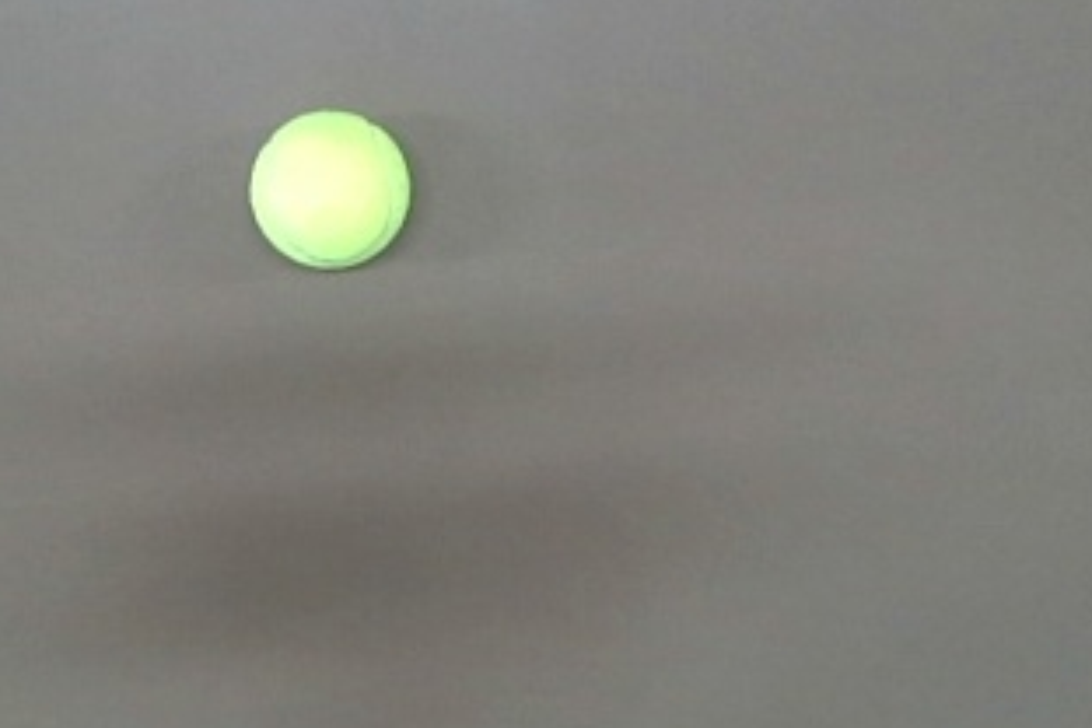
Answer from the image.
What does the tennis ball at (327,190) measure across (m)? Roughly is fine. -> About 0.07m.
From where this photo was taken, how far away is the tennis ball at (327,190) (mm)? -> About 543mm.
